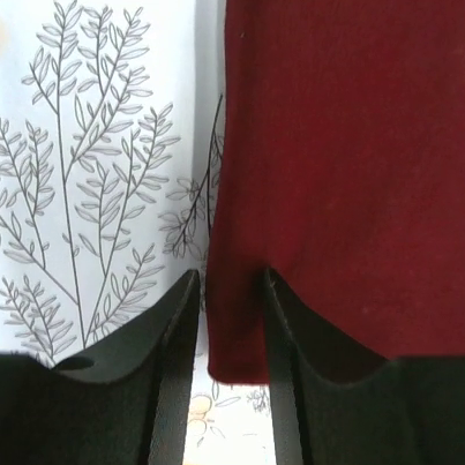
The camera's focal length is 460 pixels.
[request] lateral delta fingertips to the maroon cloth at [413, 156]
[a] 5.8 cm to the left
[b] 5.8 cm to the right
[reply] b
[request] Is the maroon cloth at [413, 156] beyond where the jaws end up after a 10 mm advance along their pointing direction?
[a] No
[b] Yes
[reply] b
